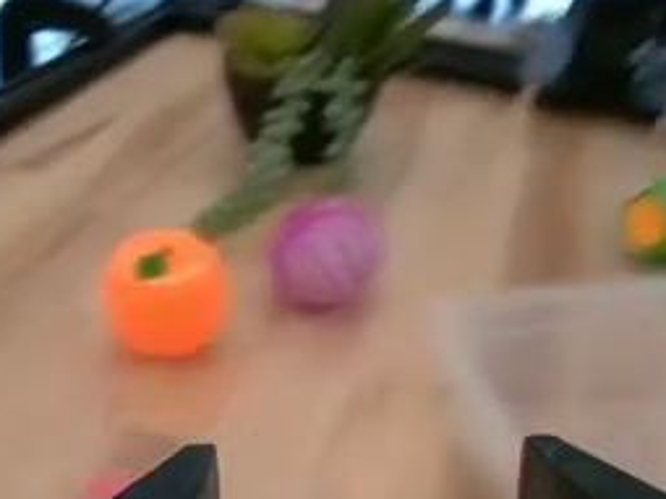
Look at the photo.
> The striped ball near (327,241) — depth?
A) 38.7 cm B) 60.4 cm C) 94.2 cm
A
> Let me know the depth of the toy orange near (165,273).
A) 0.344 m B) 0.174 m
A
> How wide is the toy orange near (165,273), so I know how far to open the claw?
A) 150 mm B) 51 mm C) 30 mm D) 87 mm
B
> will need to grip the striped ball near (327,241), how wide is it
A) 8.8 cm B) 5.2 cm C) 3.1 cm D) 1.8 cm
B
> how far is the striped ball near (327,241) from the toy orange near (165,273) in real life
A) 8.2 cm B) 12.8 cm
A
